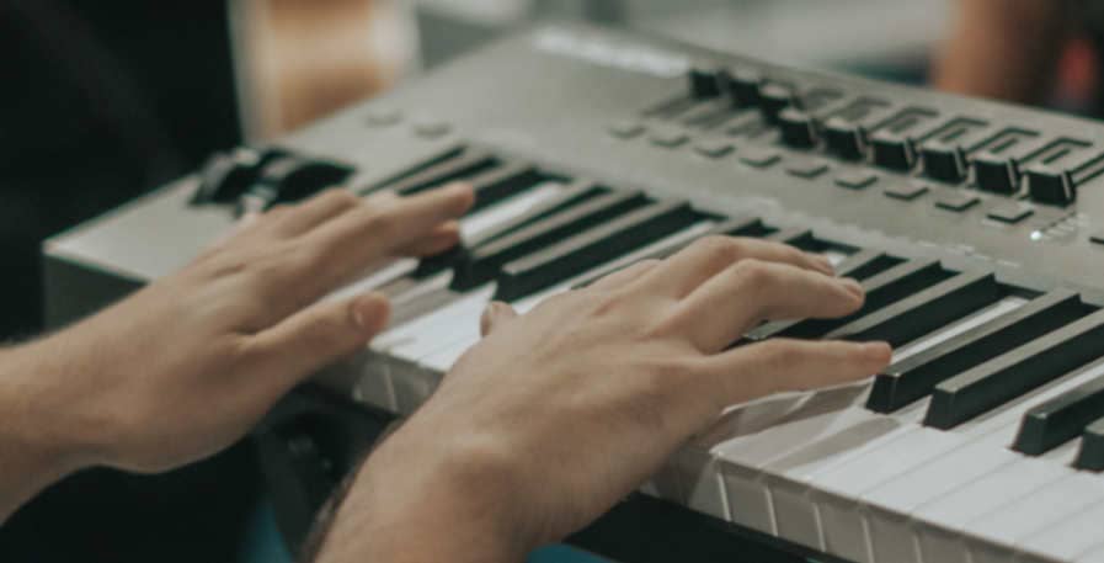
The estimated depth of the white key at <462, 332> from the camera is 85.4 centimetres.
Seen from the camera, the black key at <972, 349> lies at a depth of 76.9 centimetres.
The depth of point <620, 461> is 74.7 centimetres.
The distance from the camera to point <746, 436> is 75.2 centimetres.
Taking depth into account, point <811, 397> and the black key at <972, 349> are 5.0 centimetres apart.
